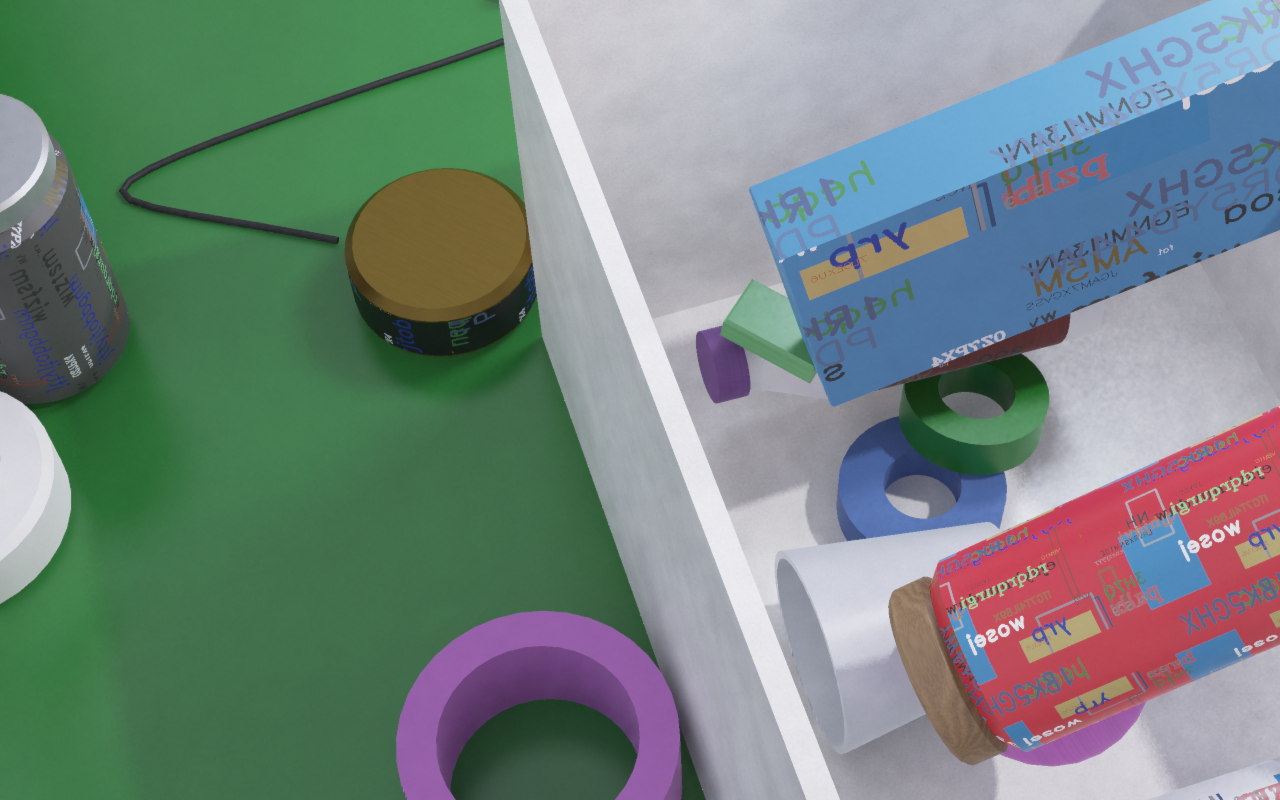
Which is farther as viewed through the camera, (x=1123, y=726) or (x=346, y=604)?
(x=346, y=604)

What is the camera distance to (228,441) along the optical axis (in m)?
0.915

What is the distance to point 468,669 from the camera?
2.622 feet

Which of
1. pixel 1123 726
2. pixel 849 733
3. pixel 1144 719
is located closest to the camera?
pixel 1123 726

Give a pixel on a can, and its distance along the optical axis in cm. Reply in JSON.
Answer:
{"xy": [441, 262], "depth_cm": 92.0}

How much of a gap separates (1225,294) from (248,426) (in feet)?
1.422

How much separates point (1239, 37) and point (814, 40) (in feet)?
0.556

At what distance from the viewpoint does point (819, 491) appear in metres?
0.888

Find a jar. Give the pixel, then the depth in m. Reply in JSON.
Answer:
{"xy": [1101, 599], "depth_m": 0.642}

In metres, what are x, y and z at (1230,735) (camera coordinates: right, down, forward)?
(0.231, 0.131, 0.822)

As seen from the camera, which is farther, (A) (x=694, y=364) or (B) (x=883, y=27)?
(A) (x=694, y=364)

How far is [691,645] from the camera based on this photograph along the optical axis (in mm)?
733

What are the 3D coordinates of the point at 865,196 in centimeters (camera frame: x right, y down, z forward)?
(7.8, -7.0, 72.6)

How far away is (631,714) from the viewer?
0.804 metres

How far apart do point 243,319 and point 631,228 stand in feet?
0.631

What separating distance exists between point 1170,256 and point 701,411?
0.224 meters

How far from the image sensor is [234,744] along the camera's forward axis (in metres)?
0.838

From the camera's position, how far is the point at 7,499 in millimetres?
862

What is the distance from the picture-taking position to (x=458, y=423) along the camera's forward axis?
36.07 inches
